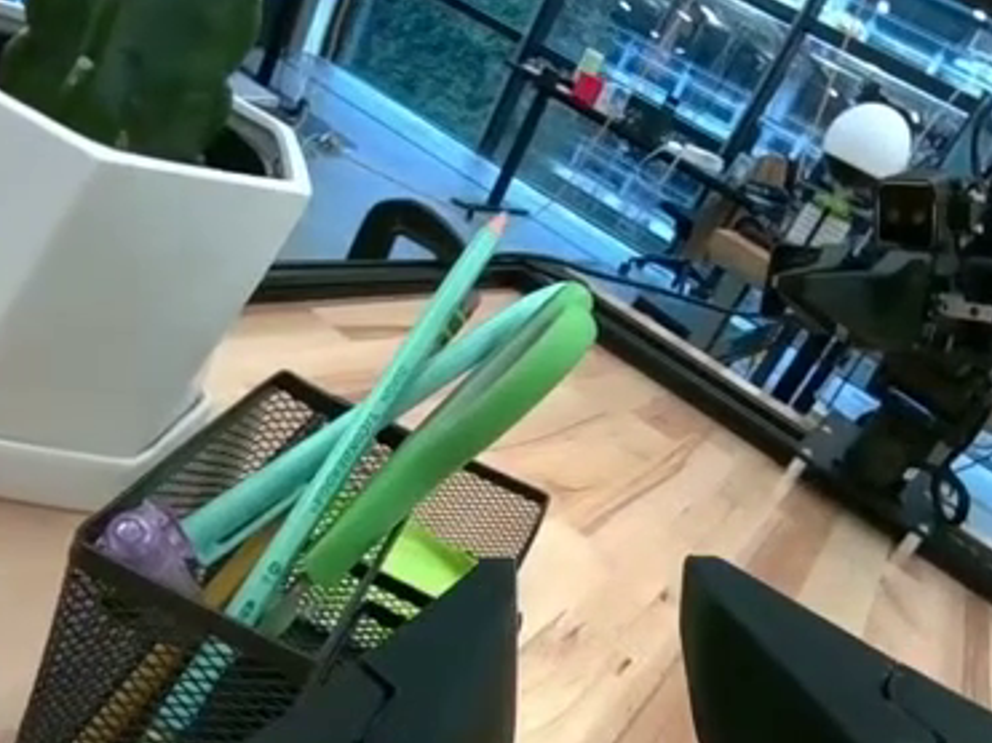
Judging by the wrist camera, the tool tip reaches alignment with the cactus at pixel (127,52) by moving up.
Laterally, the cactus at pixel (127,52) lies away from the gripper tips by 0.135 m to the left.
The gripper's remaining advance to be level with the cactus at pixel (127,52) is 0.195 m.
